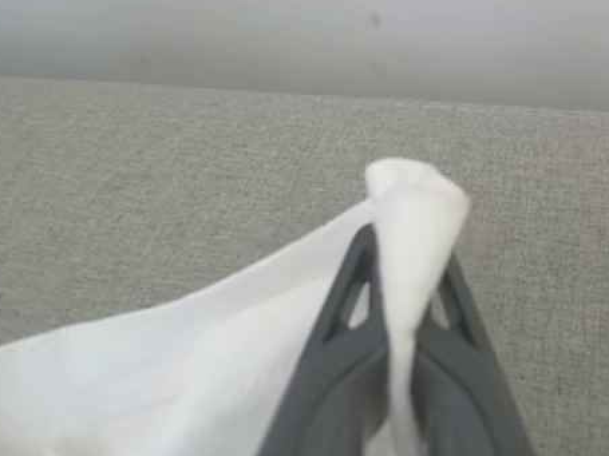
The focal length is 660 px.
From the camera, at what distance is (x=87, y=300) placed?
23.2cm

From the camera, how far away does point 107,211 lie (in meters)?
0.26

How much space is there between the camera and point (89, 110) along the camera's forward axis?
30.1cm

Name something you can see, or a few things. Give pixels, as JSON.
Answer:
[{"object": "white sleeve", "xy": [114, 443]}]

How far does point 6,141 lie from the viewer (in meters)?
0.31

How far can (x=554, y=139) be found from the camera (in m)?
0.20

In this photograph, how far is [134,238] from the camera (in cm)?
24.2
